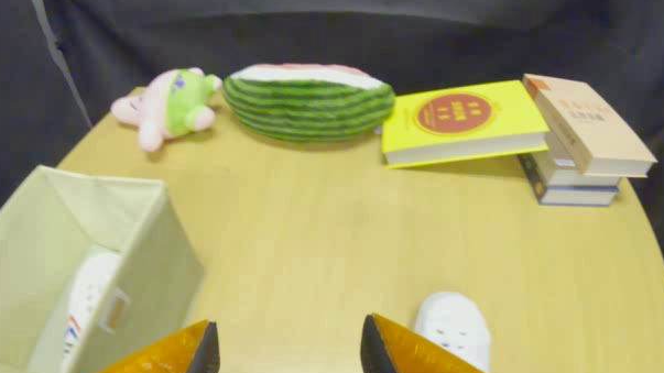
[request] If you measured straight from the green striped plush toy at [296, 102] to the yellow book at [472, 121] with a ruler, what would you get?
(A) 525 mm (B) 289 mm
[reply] B
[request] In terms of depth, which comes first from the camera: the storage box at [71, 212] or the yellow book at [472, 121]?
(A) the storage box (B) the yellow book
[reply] A
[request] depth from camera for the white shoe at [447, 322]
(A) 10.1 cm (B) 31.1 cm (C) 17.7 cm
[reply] B
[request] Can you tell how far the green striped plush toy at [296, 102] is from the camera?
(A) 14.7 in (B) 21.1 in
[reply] B
